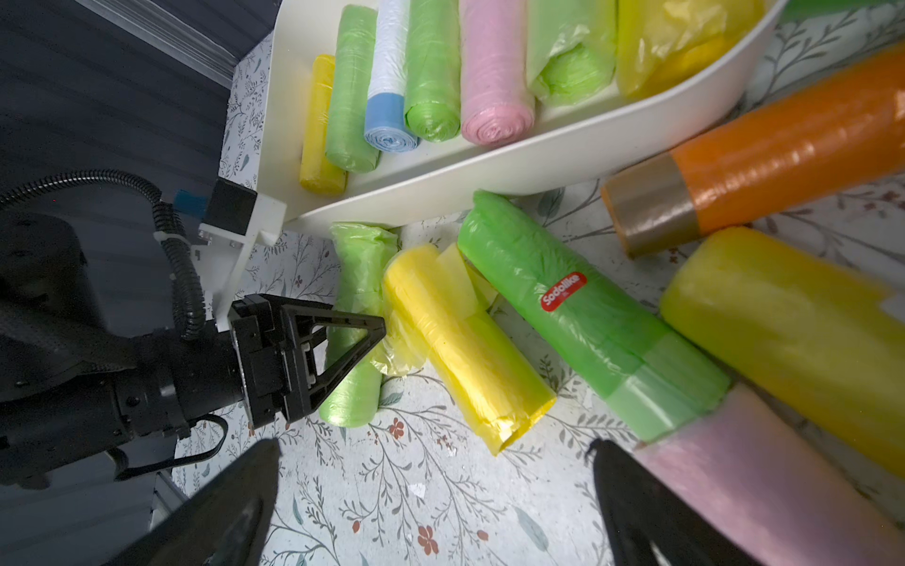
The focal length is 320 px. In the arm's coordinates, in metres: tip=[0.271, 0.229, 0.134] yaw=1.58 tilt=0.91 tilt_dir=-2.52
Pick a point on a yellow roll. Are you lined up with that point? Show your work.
Yellow roll: pixel (504, 397)
Going straight down, the gripper lands at: (540, 418)
Error right in the picture ≈ -0.014 m
Error up in the picture ≈ 0.009 m
Picture right, in the arm's axes = (cos(yaw), sin(yaw)) = (cos(1.58), sin(1.58)) = (-0.009, 1.000)
Picture up, in the arm's axes = (-sin(yaw), cos(yaw)) = (-1.000, -0.009)
Move = error right · picture right + error up · picture up = -0.014 · (-0.009, 1.000) + 0.009 · (-1.000, -0.009) = (-0.009, -0.014) m
Goal = tip + move = (0.271, 0.229) + (-0.009, -0.014) = (0.262, 0.215) m
Length of the move = √((-0.009)² + (-0.014)²) = 0.017 m
Lined up (within 0.02 m)? 0.017 < 0.02, so yes
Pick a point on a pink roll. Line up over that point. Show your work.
Pink roll: pixel (497, 101)
Going straight down, the gripper lands at: (540, 418)
Error right in the picture ≈ -0.008 m
Error up in the picture ≈ 0.171 m
Picture right, in the arm's axes = (cos(yaw), sin(yaw)) = (cos(1.58), sin(1.58)) = (-0.009, 1.000)
Picture up, in the arm's axes = (-sin(yaw), cos(yaw)) = (-1.000, -0.009)
Move = error right · picture right + error up · picture up = -0.008 · (-0.009, 1.000) + 0.171 · (-1.000, -0.009) = (-0.171, -0.010) m
Goal = tip + move = (0.271, 0.229) + (-0.171, -0.010) = (0.100, 0.219) m
Length of the move = √((-0.171)² + (-0.010)²) = 0.171 m
Lined up before moving (within 0.02 m)? 0.171 ≥ 0.02, so no
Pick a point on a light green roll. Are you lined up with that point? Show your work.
Light green roll: pixel (353, 154)
Going straight down, the gripper lands at: (540, 418)
Error right in the picture ≈ -0.152 m
Error up in the picture ≈ 0.194 m
Picture right, in the arm's axes = (cos(yaw), sin(yaw)) = (cos(1.58), sin(1.58)) = (-0.009, 1.000)
Picture up, in the arm's axes = (-sin(yaw), cos(yaw)) = (-1.000, -0.009)
Move = error right · picture right + error up · picture up = -0.152 · (-0.009, 1.000) + 0.194 · (-1.000, -0.009) = (-0.193, -0.154) m
Goal = tip + move = (0.271, 0.229) + (-0.193, -0.154) = (0.078, 0.075) m
Length of the move = √((-0.193)² + (-0.154)²) = 0.247 m
Lined up (within 0.02 m)? 0.247 ≥ 0.02, so no
